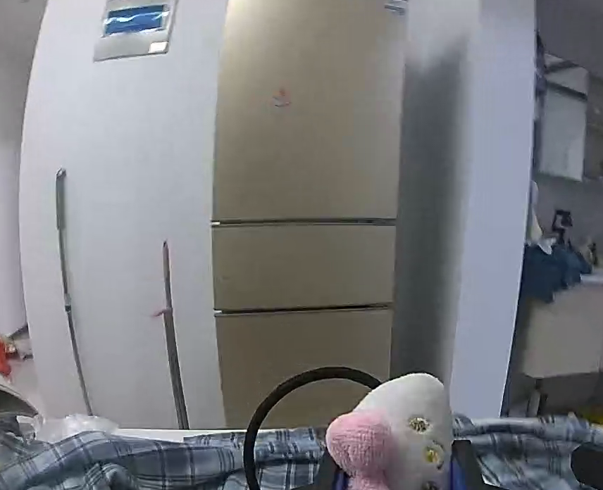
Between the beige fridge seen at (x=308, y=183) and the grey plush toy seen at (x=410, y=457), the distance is 1.12 m.
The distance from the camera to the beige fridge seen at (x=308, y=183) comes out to 1.20 m.
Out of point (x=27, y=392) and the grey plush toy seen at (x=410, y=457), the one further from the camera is point (x=27, y=392).
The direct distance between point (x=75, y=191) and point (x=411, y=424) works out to 1.80 m.
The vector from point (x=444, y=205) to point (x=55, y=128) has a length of 1.59 m.
